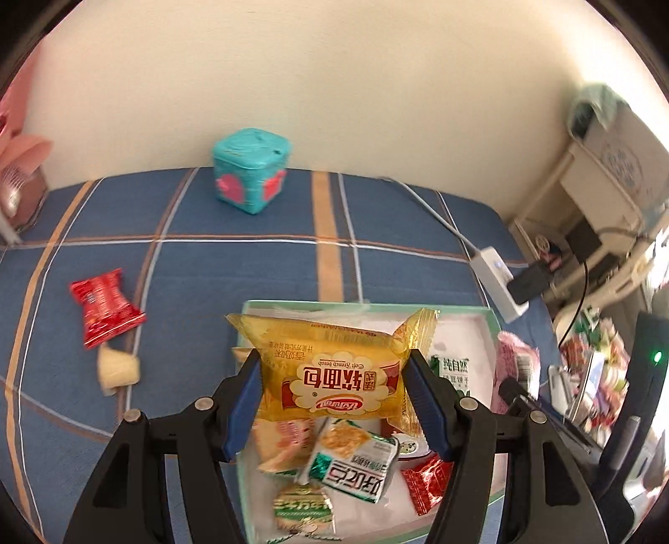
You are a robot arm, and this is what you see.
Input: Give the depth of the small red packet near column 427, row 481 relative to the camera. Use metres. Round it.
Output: Roughly 0.18 meters.
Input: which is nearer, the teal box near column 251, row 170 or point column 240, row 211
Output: The teal box near column 251, row 170.
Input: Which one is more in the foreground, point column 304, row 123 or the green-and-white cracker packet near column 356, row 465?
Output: The green-and-white cracker packet near column 356, row 465.
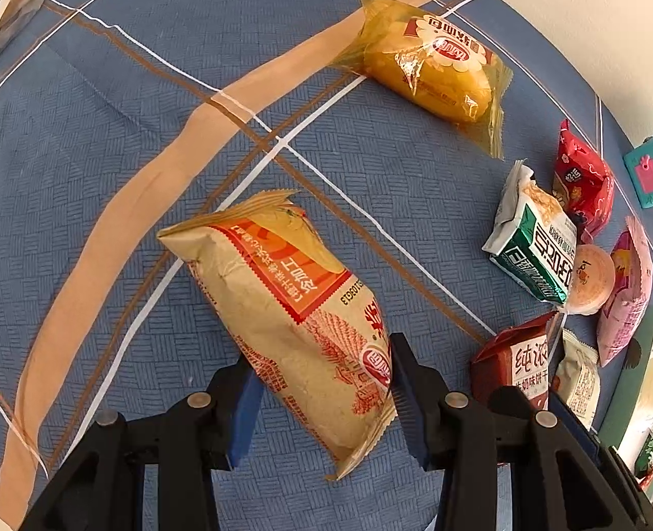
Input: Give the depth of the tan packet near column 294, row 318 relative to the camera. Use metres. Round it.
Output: Roughly 0.08 meters.
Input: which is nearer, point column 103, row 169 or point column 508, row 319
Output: Point column 103, row 169.
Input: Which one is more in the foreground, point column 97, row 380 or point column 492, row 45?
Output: Point column 97, row 380.
